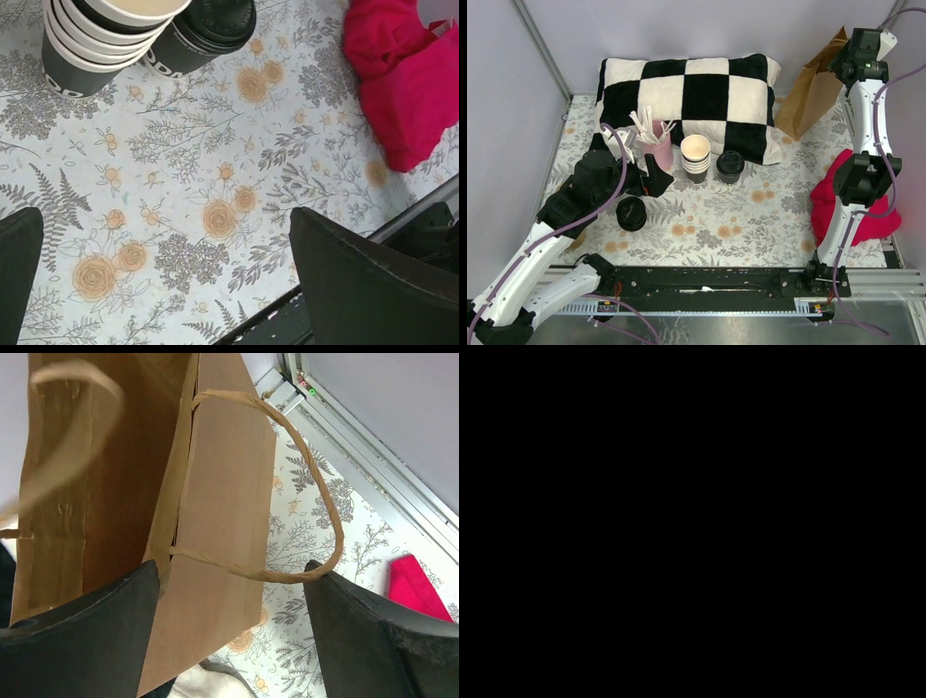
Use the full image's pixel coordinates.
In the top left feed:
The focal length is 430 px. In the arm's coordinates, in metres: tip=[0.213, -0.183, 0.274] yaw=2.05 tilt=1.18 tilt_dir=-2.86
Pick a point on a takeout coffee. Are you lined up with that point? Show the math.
Takeout coffee: pixel (209, 9)
Spot straight below the gripper: (45, 246)
Gap right in the image ~ 0.104 m
Gap up in the image ~ 0.197 m
Image right, in the arm's axes = (cos(yaw), sin(yaw)) = (cos(2.05), sin(2.05)) = (-0.461, 0.887)
Image up, in the arm's axes = (-sin(yaw), cos(yaw)) = (-0.887, -0.461)
Move = gap right * image right + gap up * image up = 0.104 * (-0.461, 0.887) + 0.197 * (-0.887, -0.461) = (-0.223, 0.001) m
Target = tip + move = (0.213, -0.183) + (-0.223, 0.001) = (-0.010, -0.182) m
Distance to move = sqrt((-0.223)**2 + 0.001**2) = 0.223 m
Lined up (within 0.02 m)? 0.223 >= 0.02, so no
